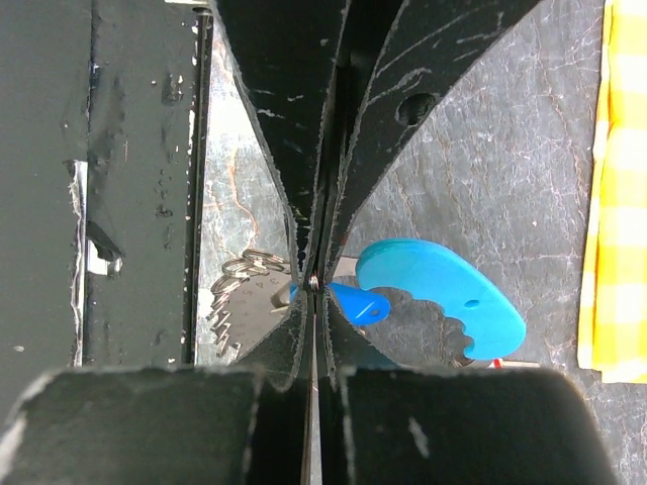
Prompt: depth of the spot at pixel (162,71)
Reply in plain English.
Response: I'd say 236 mm.

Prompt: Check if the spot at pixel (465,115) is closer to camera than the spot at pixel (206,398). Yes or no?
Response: No.

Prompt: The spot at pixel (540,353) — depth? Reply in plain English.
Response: Depth: 267 mm.

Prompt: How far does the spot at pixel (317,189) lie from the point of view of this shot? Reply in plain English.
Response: Around 102 mm.

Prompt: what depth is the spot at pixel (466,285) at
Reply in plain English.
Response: I'd estimate 161 mm.

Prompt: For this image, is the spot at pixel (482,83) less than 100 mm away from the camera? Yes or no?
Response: No.

